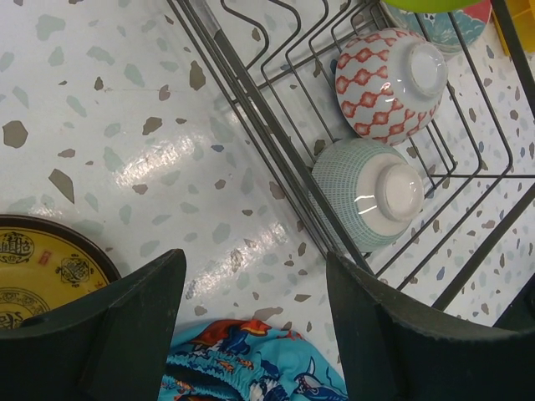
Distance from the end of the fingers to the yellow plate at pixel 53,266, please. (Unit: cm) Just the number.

17.0

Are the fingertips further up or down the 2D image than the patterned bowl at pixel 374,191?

down

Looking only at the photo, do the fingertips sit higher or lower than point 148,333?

higher

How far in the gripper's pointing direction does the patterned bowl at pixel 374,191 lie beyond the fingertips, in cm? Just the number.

10.4

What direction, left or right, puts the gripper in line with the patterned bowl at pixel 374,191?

right

